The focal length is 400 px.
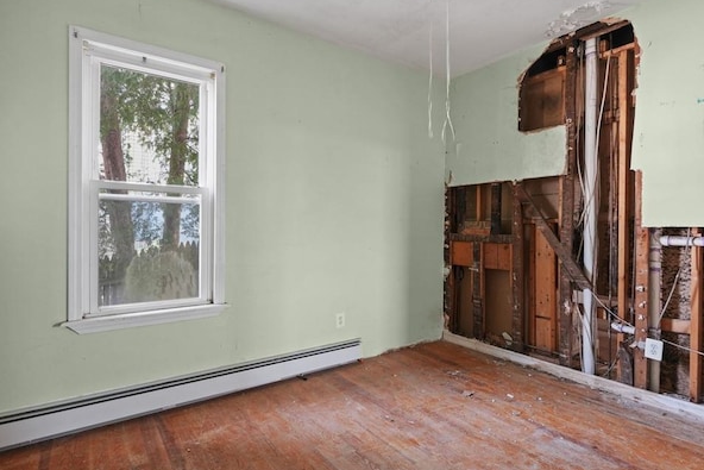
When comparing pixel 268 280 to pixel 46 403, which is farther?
pixel 268 280

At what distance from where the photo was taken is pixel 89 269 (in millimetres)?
2223

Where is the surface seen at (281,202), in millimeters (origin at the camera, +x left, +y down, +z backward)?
(525, -238, -2921)

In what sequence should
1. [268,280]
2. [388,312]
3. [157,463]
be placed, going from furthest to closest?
1. [388,312]
2. [268,280]
3. [157,463]

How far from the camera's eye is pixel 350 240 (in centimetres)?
332

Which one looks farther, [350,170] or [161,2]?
[350,170]

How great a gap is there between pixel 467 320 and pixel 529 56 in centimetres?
243

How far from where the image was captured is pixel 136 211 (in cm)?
240

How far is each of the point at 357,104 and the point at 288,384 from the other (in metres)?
2.29

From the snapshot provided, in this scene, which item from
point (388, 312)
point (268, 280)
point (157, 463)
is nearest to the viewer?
point (157, 463)

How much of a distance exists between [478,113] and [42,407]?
12.7ft

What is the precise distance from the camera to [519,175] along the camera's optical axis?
3426mm

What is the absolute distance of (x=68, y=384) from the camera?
2139 mm

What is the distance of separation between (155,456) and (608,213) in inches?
129

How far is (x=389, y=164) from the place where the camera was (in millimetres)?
3562

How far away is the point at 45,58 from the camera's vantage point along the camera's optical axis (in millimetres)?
2066

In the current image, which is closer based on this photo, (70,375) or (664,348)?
(70,375)

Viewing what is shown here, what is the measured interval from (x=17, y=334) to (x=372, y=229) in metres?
2.48

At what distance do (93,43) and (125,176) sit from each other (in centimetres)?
75

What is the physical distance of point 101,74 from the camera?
2.28m

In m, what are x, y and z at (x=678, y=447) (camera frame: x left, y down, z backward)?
(-1.70, 1.11, -2.10)

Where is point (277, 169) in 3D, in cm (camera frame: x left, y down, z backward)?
(55, -48, -290)

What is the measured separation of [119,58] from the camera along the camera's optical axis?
2313 millimetres
